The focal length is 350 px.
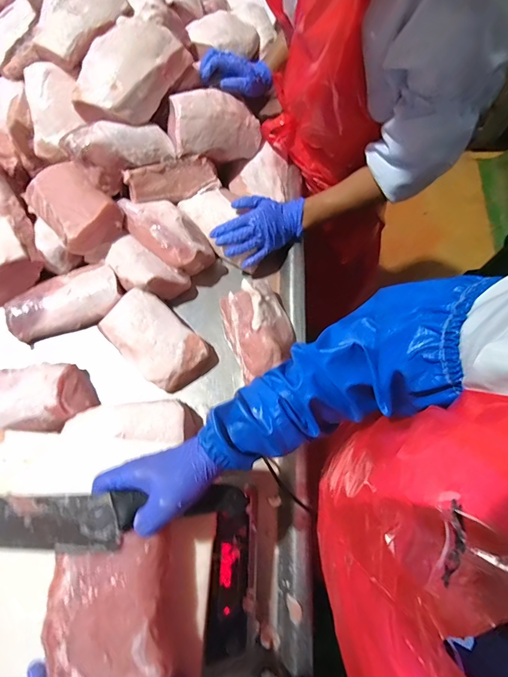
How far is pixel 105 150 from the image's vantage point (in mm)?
599

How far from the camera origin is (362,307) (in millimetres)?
386

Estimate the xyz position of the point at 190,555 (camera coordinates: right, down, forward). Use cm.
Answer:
(-7.4, 25.2, 40.9)

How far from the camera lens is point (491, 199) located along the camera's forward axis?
1.69m

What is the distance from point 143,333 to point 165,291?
0.09 m

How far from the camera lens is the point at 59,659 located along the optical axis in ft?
1.04

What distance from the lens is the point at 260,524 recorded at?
1.829 feet

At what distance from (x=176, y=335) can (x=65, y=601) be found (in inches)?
14.13

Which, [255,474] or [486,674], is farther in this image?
[255,474]

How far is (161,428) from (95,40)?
2.112ft

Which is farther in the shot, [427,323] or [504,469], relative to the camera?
[427,323]

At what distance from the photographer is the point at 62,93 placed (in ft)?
2.06

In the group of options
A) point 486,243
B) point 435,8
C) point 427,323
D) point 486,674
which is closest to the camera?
point 486,674

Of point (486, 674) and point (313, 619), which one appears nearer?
point (486, 674)

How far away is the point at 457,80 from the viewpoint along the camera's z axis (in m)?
0.41

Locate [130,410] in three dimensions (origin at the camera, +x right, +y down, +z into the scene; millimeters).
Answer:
(-183, 107, 525)

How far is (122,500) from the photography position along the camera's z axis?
35.8 centimetres

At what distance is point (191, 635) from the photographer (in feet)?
1.21

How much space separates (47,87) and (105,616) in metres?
0.79

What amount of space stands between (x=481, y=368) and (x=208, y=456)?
0.25 m

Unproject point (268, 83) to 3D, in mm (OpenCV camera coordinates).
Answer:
(27, -497, 688)

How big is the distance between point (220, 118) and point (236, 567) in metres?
0.72

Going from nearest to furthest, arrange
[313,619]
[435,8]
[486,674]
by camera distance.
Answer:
[486,674] < [435,8] < [313,619]
